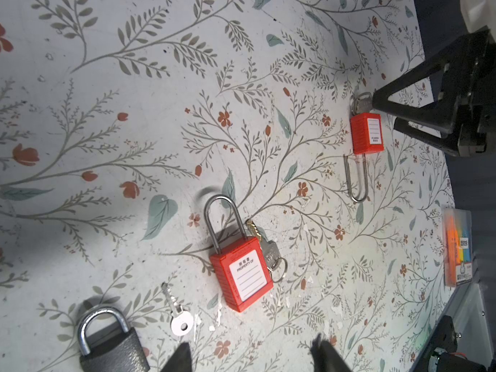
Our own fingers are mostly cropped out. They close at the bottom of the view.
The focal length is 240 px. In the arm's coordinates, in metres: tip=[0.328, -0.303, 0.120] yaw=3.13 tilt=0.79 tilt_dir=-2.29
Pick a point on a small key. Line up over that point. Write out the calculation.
Small key: pixel (178, 314)
Going straight down, the gripper lands at: (172, 303)
Gap right in the image ≈ 0.004 m
Gap up in the image ≈ -0.008 m
Image right, in the arm's axes = (cos(yaw), sin(yaw)) = (cos(3.13), sin(3.13)) = (-1.000, 0.012)
Image up, in the arm's axes = (-sin(yaw), cos(yaw)) = (-0.012, -1.000)
Move = gap right · image right + gap up · image up = 0.004 · (-1.000, 0.012) + (-0.008) · (-0.012, -1.000) = (-0.004, 0.008) m
Goal = tip + move = (0.328, -0.303) + (-0.004, 0.008) = (0.324, -0.295) m
Length of the move = √((-0.004)² + 0.008²) = 0.009 m
Lined up before moving (within 0.02 m)? 0.009 < 0.02, so yes
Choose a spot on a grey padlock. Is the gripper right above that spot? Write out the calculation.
Grey padlock: pixel (112, 359)
Going straight down, the gripper lands at: (172, 303)
Gap right in the image ≈ -0.038 m
Gap up in the image ≈ -0.024 m
Image right, in the arm's axes = (cos(yaw), sin(yaw)) = (cos(3.13), sin(3.13)) = (-1.000, 0.012)
Image up, in the arm's axes = (-sin(yaw), cos(yaw)) = (-0.012, -1.000)
Move = gap right · image right + gap up · image up = -0.038 · (-1.000, 0.012) + (-0.024) · (-0.012, -1.000) = (0.038, 0.024) m
Goal = tip + move = (0.328, -0.303) + (0.038, 0.024) = (0.366, -0.279) m
Length of the move = √(0.038² + 0.024²) = 0.045 m
Lined up (within 0.02 m)? 0.045 ≥ 0.02, so no
